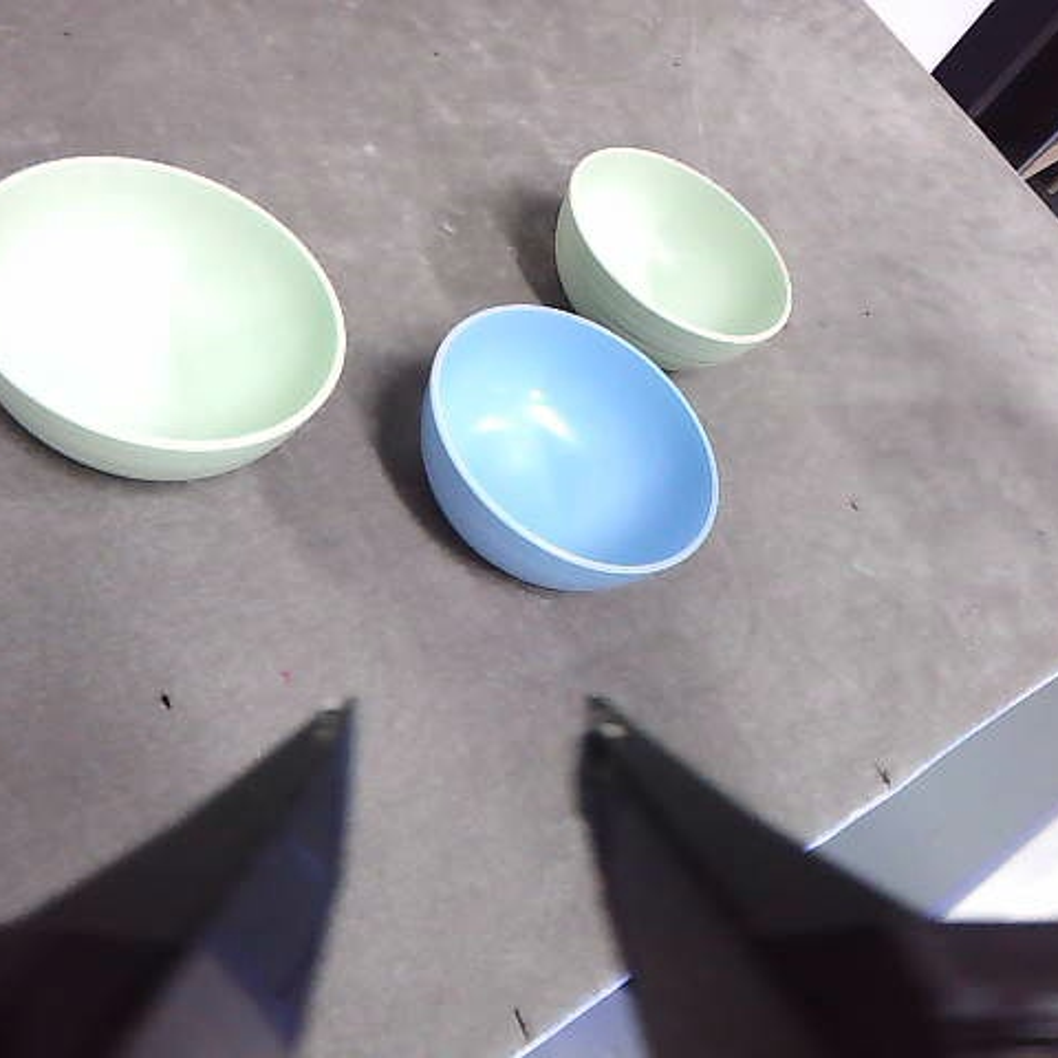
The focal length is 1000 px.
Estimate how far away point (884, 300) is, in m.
0.713
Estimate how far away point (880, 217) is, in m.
0.781
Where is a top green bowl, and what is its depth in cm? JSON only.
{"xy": [150, 320], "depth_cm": 41.4}
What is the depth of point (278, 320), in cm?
40.9
